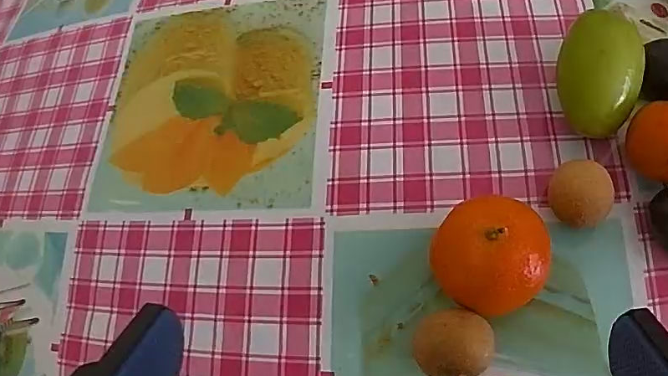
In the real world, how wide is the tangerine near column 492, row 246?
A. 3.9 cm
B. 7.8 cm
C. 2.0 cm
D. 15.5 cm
A. 3.9 cm
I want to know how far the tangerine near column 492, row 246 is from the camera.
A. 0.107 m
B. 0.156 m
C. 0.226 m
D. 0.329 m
B. 0.156 m
